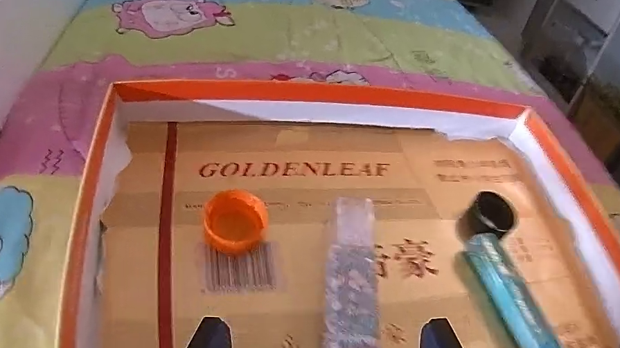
1. In a 1x2 grid whose cells are indexed by increasing x, which cell contains the colourful cartoon cloth at (211, 12), column 1 or column 0?
column 0
2. Which direction, right or left, would you tug the colourful cartoon cloth at (211, 12) to get it farther from the middle of the image?
left
